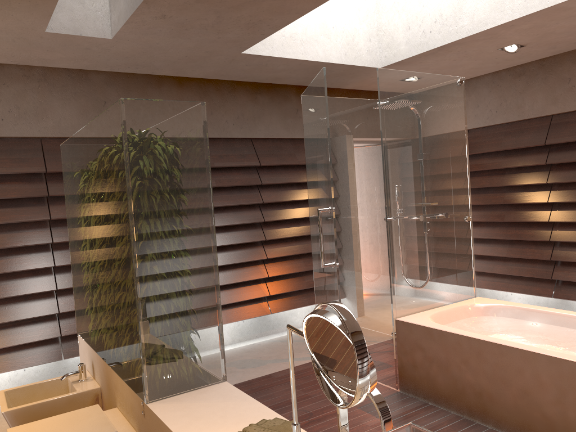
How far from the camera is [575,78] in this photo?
183 inches

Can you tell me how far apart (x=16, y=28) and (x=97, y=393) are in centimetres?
218

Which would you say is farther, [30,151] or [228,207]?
[228,207]

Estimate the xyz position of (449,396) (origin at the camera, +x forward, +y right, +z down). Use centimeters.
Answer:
(306, 99, 111)

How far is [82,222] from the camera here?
2.74 metres

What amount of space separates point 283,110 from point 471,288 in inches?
104

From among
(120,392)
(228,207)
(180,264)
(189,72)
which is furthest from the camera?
(228,207)

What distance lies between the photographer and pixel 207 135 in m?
2.11

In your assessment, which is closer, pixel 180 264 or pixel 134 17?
pixel 180 264

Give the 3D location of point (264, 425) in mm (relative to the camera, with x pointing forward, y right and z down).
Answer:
(1691, -79, 710)

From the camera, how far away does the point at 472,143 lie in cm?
563

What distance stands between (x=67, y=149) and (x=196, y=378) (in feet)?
5.37

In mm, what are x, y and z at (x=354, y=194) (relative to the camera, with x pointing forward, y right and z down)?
(4376, 580, -185)

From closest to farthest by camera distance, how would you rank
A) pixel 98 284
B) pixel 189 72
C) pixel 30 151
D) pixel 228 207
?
pixel 98 284
pixel 30 151
pixel 189 72
pixel 228 207

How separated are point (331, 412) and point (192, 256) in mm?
1667

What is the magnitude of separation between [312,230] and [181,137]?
6.97ft

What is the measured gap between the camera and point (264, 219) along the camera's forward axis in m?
5.07

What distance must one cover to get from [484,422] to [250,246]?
9.18ft

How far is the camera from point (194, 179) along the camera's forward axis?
2076mm

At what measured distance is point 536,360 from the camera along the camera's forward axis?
2.56m

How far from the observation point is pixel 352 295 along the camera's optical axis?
4.36 m

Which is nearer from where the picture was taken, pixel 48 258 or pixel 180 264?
pixel 180 264

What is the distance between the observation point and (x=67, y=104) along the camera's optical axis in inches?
162
